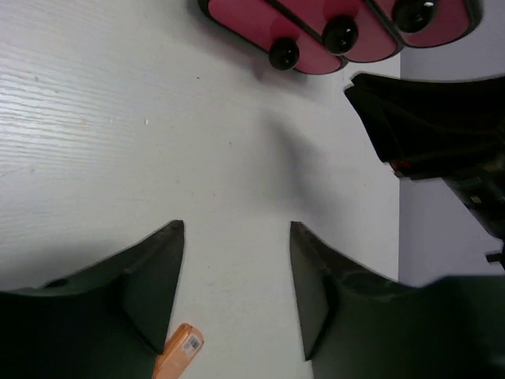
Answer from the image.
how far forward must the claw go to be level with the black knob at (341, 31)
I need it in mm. About 184 mm.
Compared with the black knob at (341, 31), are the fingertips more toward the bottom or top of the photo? Bottom.
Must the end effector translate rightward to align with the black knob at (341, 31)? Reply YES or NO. YES.
